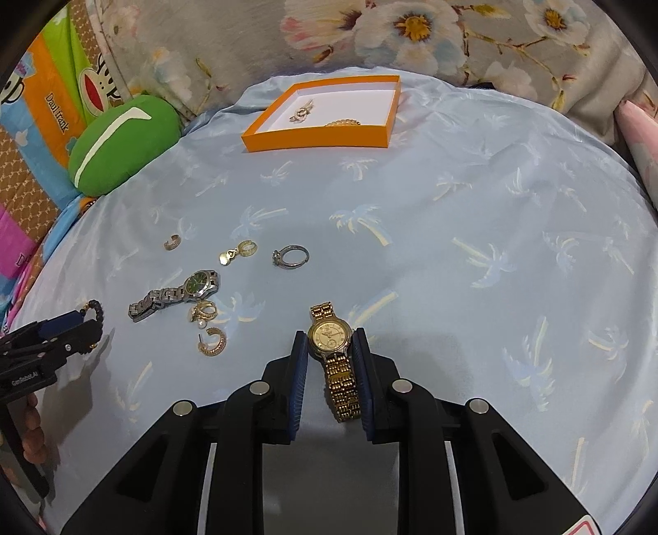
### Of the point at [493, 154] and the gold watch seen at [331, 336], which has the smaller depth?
gold watch seen at [331, 336]

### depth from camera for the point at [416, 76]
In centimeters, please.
33.7

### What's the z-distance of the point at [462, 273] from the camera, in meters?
0.144

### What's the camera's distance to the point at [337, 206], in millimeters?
205

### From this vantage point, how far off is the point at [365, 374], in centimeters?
9.0

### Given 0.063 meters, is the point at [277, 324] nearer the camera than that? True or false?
false

